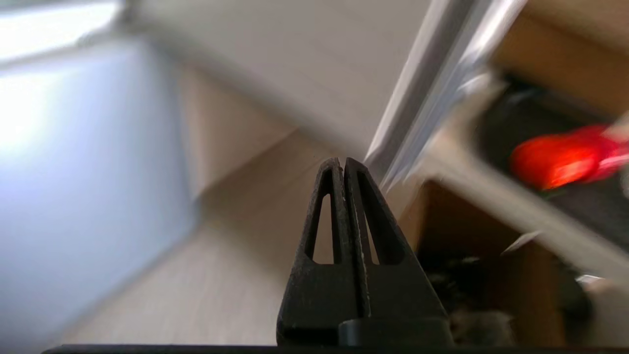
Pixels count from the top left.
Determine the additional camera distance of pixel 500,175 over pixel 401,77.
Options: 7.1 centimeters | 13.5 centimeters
7.1 centimeters
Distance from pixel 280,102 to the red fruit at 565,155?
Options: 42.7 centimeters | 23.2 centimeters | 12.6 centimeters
42.7 centimeters
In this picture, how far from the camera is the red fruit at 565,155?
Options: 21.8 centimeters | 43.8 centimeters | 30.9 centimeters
43.8 centimeters
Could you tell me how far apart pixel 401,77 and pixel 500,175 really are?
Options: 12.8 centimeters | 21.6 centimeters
21.6 centimeters
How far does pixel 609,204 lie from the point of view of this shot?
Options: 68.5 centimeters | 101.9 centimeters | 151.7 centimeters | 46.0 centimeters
46.0 centimeters
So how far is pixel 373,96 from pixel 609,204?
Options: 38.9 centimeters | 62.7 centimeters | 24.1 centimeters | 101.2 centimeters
38.9 centimeters
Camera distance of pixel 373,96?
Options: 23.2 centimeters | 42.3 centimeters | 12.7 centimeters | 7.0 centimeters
42.3 centimeters
